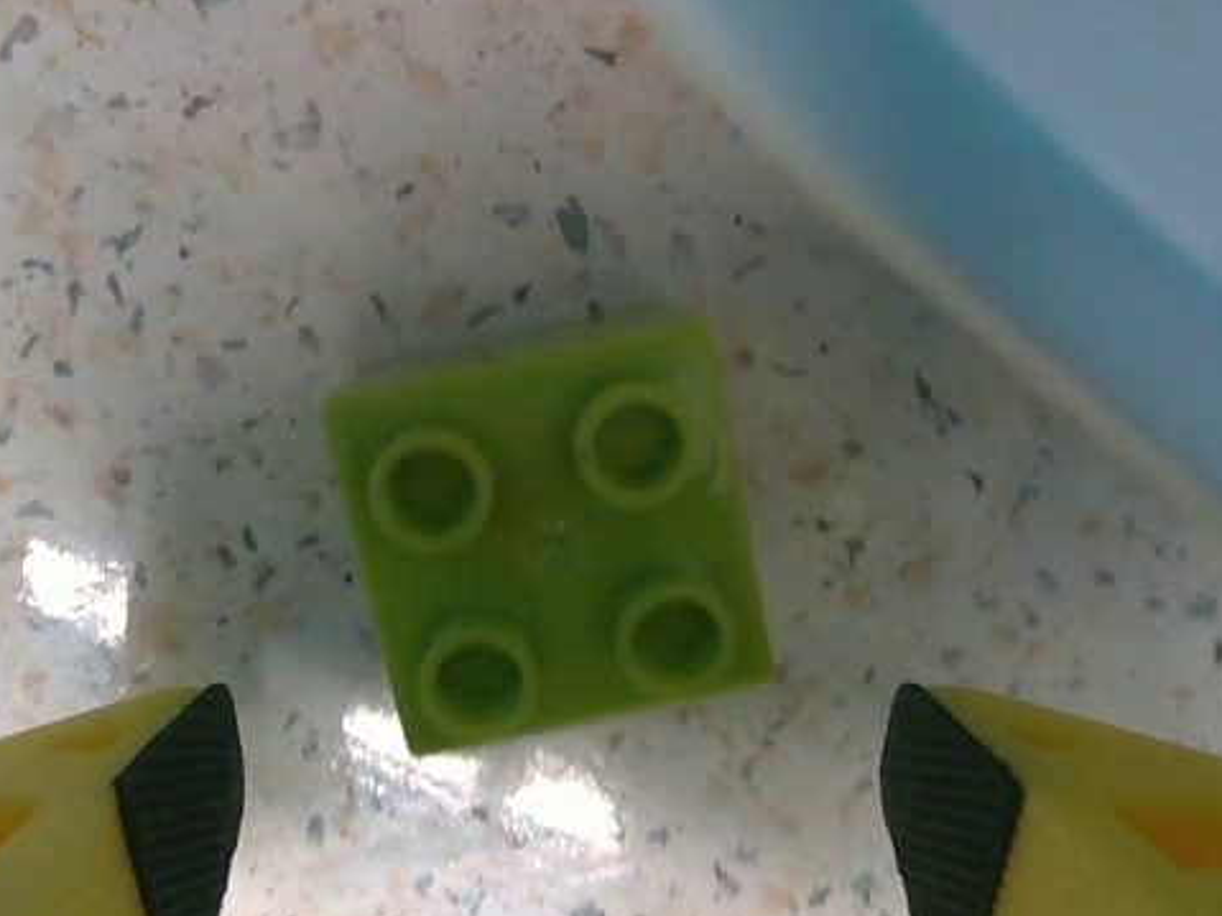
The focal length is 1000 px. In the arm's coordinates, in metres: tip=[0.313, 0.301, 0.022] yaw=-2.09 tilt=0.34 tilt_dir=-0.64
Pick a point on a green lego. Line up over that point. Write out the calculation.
Green lego: at (549, 529)
Where the gripper would land: (557, 690)
Gap right in the picture ~ -0.002 m
Gap up in the picture ~ 0.023 m
Picture right, in the arm's axes = (cos(yaw), sin(yaw)) = (cos(-2.09), sin(-2.09)) = (-0.496, -0.868)
Picture up, in the arm's axes = (-sin(yaw), cos(yaw)) = (0.868, -0.496)
Move = gap right * picture right + gap up * picture up = -0.002 * (-0.496, -0.868) + 0.023 * (0.868, -0.496) = (0.021, -0.010) m
Target = tip + move = (0.313, 0.301) + (0.021, -0.010) = (0.334, 0.291) m
Distance to move = sqrt(0.021**2 + (-0.010)**2) = 0.023 m
Lined up already (within 0.02 m)? 0.023 >= 0.02, so no
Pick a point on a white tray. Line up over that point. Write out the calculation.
White tray: at (952, 103)
Where the gripper would land: (557, 690)
Gap right in the picture ~ 0.037 m
Gap up in the picture ~ 0.059 m
Picture right, in the arm's axes = (cos(yaw), sin(yaw)) = (cos(-2.09), sin(-2.09)) = (-0.496, -0.868)
Picture up, in the arm's axes = (-sin(yaw), cos(yaw)) = (0.868, -0.496)
Move = gap right * picture right + gap up * picture up = 0.037 * (-0.496, -0.868) + 0.059 * (0.868, -0.496) = (0.033, -0.061) m
Target = tip + move = (0.313, 0.301) + (0.033, -0.061) = (0.346, 0.240) m
Distance to move = sqrt(0.033**2 + (-0.061)**2) = 0.069 m
Lined up already (within 0.02 m)? 0.069 >= 0.02, so no
